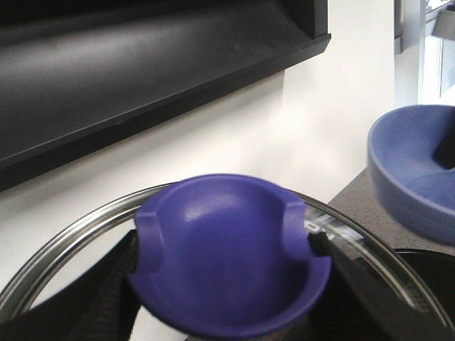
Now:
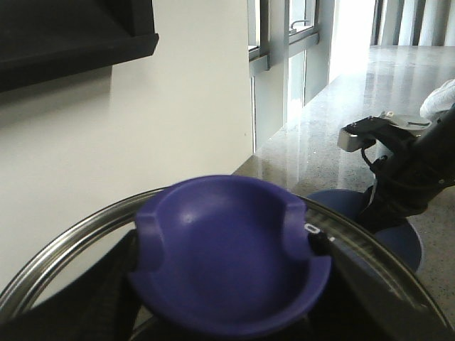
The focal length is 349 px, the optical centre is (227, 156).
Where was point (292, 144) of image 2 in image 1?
hidden
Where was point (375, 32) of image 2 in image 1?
out of view
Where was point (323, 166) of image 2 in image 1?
out of view
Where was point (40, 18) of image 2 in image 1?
[253, 34]
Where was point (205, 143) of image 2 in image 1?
[352, 129]
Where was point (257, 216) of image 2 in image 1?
moved
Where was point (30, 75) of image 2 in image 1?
[250, 77]
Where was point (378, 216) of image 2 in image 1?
out of view
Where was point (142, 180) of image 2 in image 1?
[302, 161]
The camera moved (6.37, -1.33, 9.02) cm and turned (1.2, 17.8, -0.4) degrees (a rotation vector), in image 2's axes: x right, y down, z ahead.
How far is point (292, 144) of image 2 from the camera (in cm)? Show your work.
In image 1: hidden, so can't triangulate
Depth by eye ≈ 88.6 cm
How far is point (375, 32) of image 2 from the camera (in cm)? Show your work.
In image 1: out of view, so can't triangulate
Depth by eye ≈ 220.0 cm
